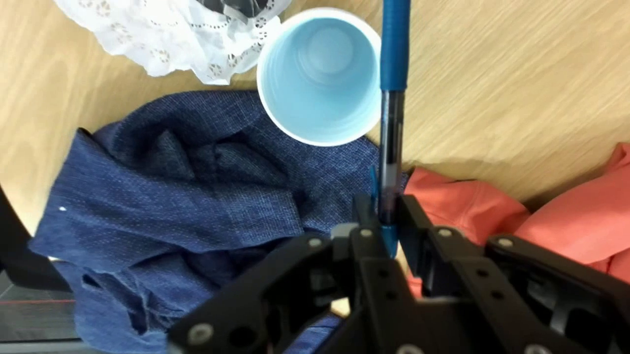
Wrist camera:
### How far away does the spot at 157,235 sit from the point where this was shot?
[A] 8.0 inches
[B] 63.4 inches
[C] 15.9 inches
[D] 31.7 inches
C

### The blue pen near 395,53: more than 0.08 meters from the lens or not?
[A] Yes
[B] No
A

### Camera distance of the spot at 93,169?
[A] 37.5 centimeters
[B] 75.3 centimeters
A

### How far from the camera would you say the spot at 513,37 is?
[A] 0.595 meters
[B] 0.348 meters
B

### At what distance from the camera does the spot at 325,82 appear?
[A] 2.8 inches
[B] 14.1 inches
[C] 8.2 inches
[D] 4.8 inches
B

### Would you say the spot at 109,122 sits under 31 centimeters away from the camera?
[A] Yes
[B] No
B

